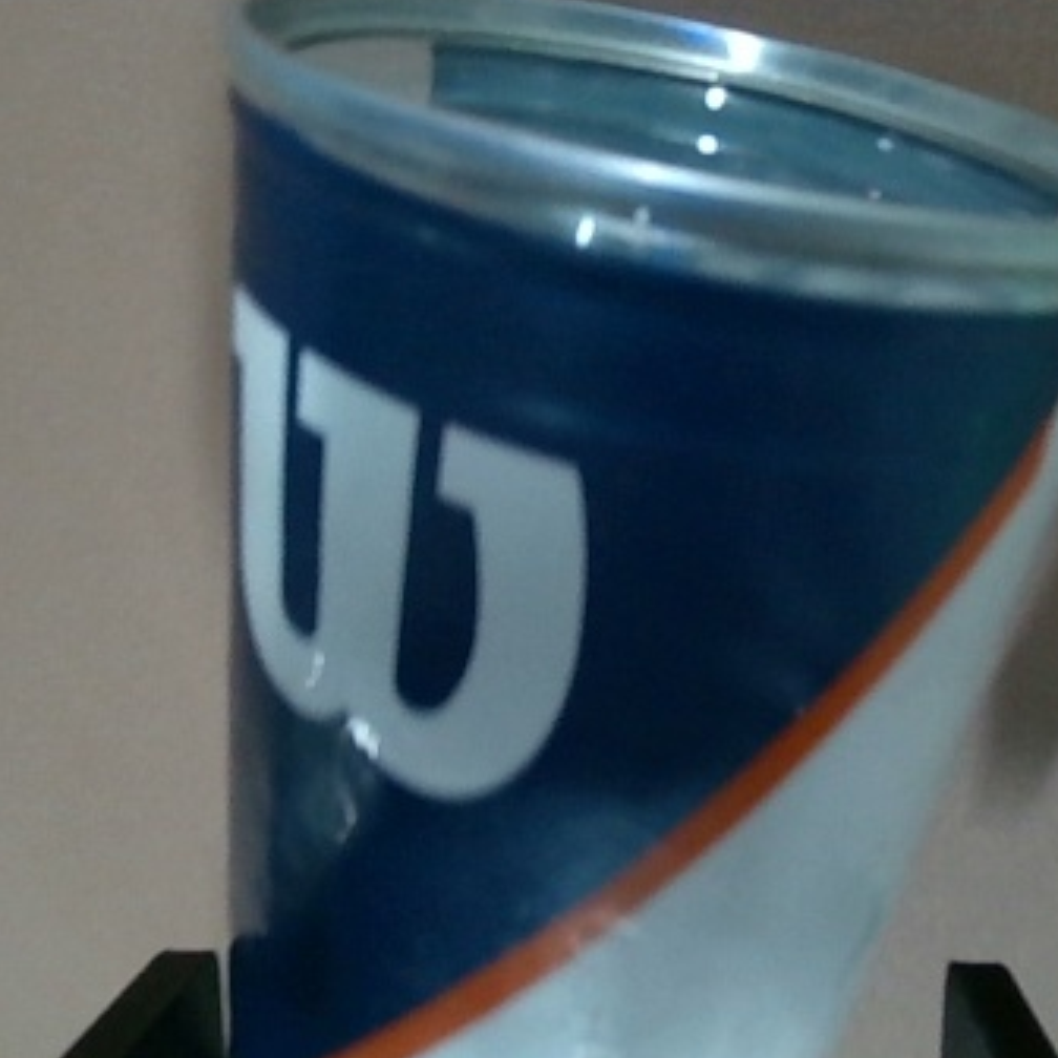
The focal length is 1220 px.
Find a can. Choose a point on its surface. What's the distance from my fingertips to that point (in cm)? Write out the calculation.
Where the fingertips would meet: at (585, 1032), depth ≈ 16.4 cm
Can: at (593, 750), depth ≈ 9.7 cm
Ahead = object depth − fingertip depth = 9.7 − 16.4 = -6.7 cm
Right of the fingertips ≈ 0.5 cm
Down from the fingertips ≈ -4.8 cm
Total distance = √(ahead² + right² + down²) = √((-6.7)² + 0.5² + (-4.8)²) = 8.3 cm
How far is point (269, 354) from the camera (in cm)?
9.5
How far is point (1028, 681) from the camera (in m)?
0.163
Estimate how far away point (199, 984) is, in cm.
14.4
